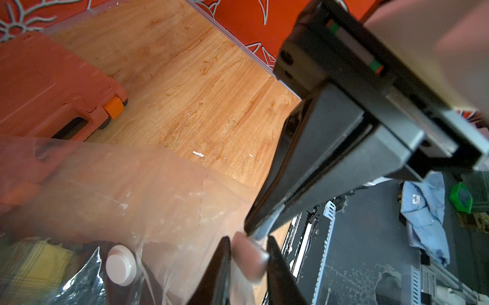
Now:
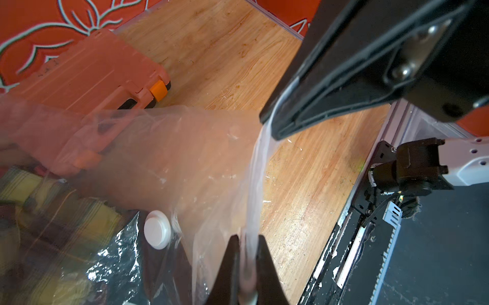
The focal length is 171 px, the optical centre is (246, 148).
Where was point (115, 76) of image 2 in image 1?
[58, 91]
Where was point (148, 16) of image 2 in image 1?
[93, 18]
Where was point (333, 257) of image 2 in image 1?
[289, 252]
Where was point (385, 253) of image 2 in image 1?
[325, 241]
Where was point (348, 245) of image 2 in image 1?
[300, 240]
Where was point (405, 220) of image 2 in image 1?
[337, 213]
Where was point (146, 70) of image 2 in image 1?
[99, 85]
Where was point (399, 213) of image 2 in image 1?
[333, 208]
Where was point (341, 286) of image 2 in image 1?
[296, 275]
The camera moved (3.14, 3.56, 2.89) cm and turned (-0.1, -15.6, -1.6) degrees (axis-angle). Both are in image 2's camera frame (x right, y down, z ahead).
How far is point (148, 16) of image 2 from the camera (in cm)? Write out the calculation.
Match in image 1: (93, 18)
Lens distortion: small, but non-square pixels can throw off triangulation
Depth ≈ 48.0 cm
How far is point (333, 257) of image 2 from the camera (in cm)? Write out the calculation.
Match in image 1: (289, 252)
Lens distortion: small, but non-square pixels can throw off triangulation
Depth ≈ 35.5 cm
